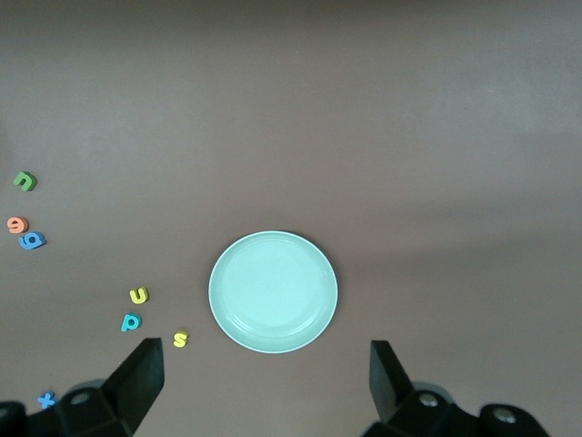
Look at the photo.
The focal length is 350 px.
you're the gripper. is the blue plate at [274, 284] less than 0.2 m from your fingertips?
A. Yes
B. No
B. No
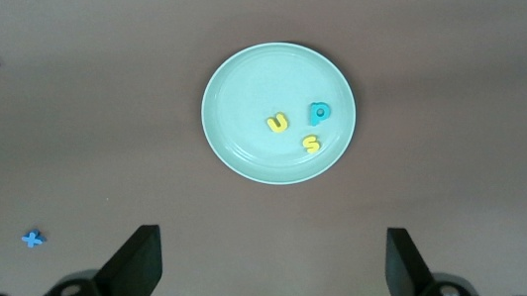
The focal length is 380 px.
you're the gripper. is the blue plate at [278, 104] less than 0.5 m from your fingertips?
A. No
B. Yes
B. Yes
